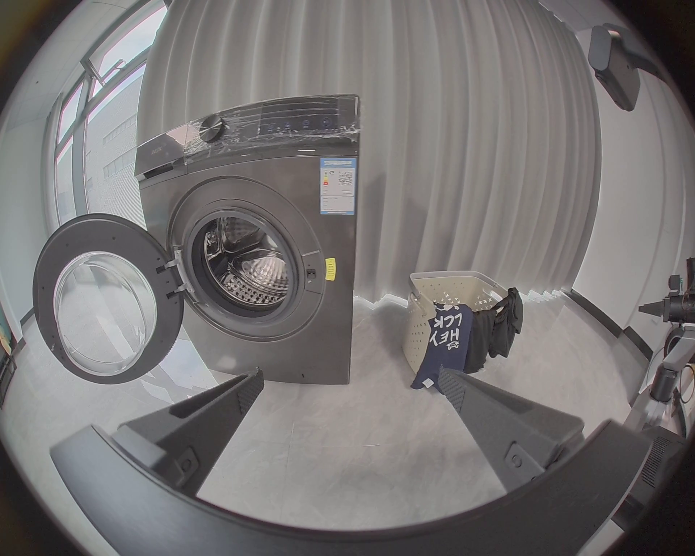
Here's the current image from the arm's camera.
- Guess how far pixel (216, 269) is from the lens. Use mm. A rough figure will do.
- around 614 mm
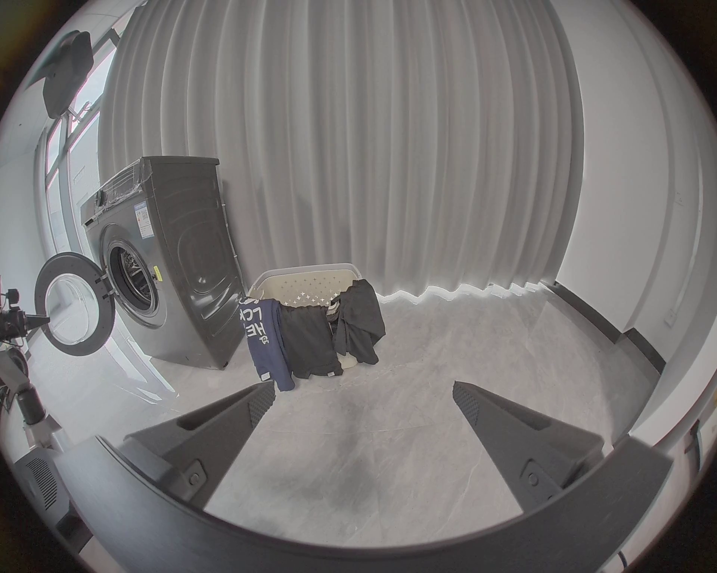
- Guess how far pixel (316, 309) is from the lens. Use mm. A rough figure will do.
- around 565 mm
